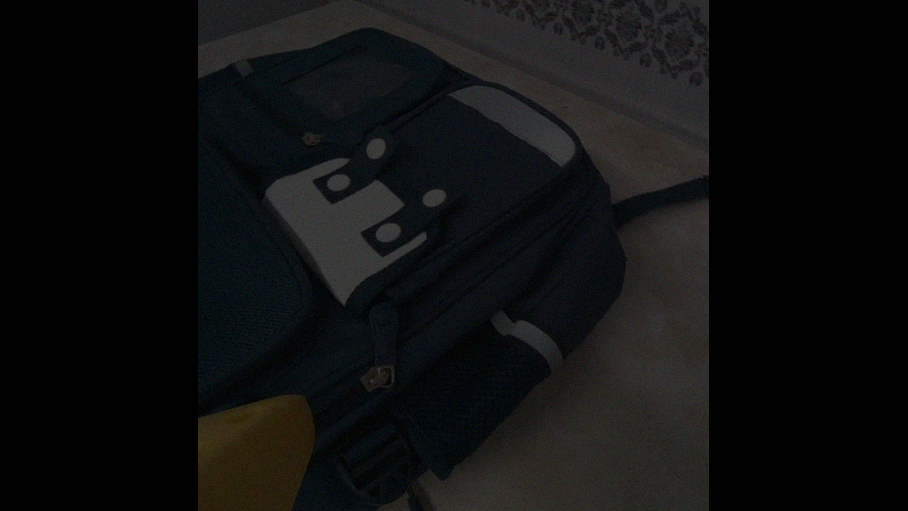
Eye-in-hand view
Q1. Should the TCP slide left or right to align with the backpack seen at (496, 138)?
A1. left

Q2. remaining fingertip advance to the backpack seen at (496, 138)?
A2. 0.226 meters

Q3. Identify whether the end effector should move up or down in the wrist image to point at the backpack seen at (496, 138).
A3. up

